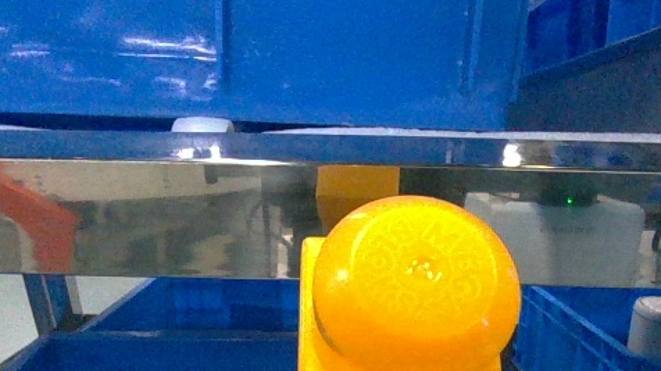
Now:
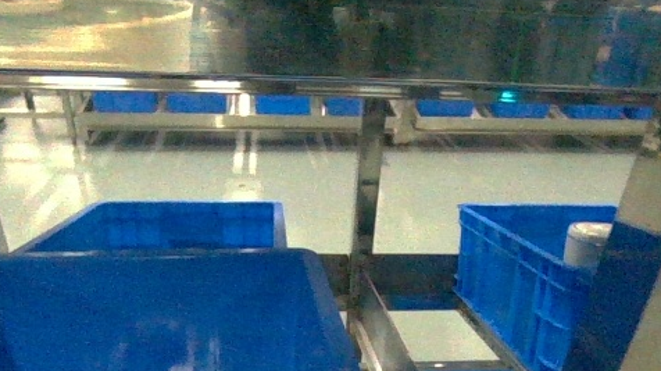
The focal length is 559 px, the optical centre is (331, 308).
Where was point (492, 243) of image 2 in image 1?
[552, 319]
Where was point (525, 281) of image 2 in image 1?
[587, 363]
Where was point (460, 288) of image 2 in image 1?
[519, 359]
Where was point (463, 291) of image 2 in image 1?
[522, 362]
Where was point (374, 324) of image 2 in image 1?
out of view
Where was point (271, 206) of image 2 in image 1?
hidden
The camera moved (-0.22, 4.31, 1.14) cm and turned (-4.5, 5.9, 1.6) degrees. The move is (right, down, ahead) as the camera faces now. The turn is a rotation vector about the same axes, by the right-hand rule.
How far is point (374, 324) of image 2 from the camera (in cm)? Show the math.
Same point in image 1: out of view, so can't triangulate
Estimated depth ≈ 88.8 cm
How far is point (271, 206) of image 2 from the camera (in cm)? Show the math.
Same point in image 1: hidden, so can't triangulate
Estimated depth ≈ 99.8 cm
